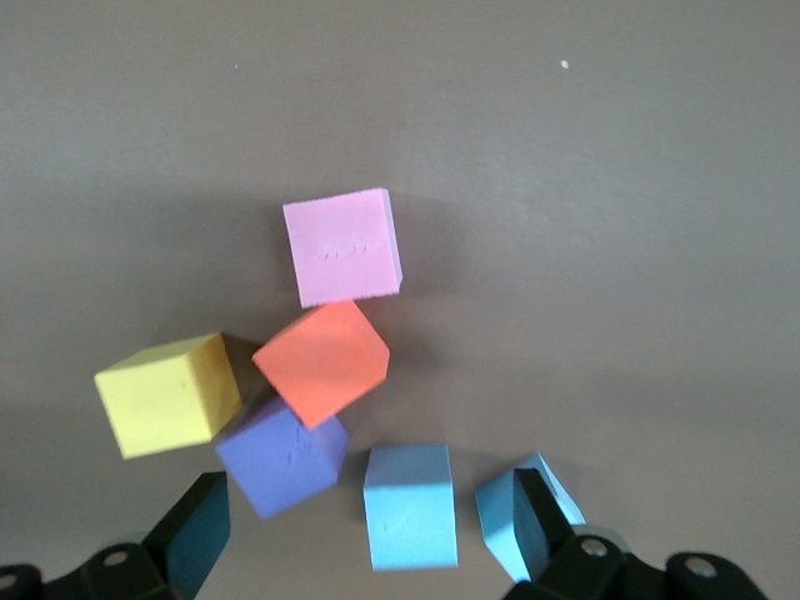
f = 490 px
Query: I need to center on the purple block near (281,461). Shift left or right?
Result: Left, I think.
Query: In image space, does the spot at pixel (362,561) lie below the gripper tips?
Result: Yes.
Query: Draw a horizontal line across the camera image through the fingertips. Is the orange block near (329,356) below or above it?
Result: The orange block near (329,356) appears above the fingertips in the camera image.
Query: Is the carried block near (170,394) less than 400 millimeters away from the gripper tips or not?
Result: yes
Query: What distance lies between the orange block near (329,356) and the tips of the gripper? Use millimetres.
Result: 144 millimeters from the fingertips.
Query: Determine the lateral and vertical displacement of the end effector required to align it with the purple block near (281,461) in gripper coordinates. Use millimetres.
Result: It's 68 millimeters to the left and 63 millimeters down.
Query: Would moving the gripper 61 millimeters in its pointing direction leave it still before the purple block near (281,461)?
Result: yes
